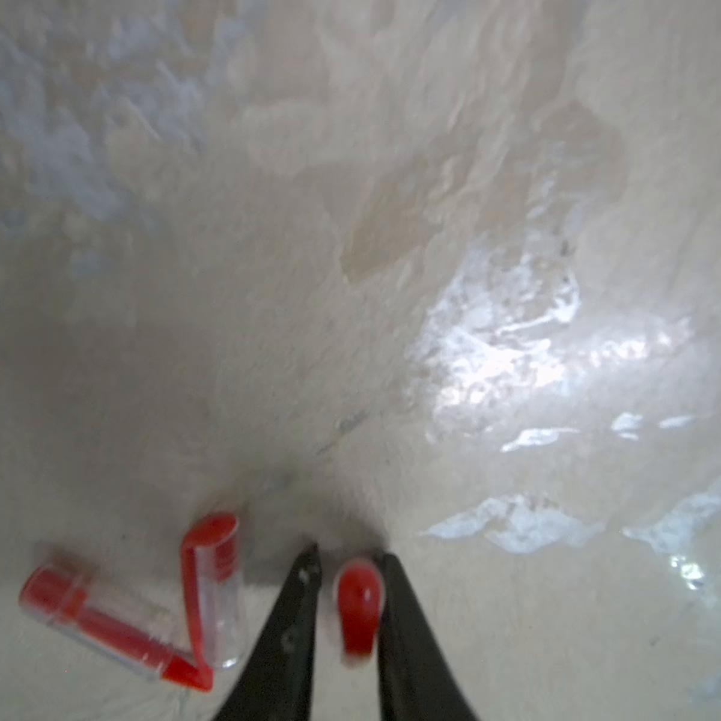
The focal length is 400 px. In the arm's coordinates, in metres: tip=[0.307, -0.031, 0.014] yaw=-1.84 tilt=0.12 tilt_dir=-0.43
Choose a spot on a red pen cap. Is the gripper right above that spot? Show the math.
Red pen cap: pixel (358, 605)
Where the gripper would land: (343, 581)
Offset right in the picture: about 0.002 m
Offset up in the picture: about 0.011 m, after correcting for the viewing angle (in raw pixels, the point is below the landing spot)
Picture right, in the arm's axes = (cos(yaw), sin(yaw)) = (cos(-1.84), sin(-1.84)) = (-0.266, -0.964)
Picture up, in the arm's axes = (-sin(yaw), cos(yaw)) = (0.964, -0.266)
Move = offset right * picture right + offset up * picture up = 0.002 * (-0.266, -0.964) + 0.011 * (0.964, -0.266) = (0.010, -0.005) m
New position = tip + move = (0.307, -0.031) + (0.010, -0.005) = (0.317, -0.036) m
Length of the move = sqrt(0.010^2 + (-0.005)^2) = 0.011 m
Lined up (within 0.02 m)? 0.011 < 0.02, so yes
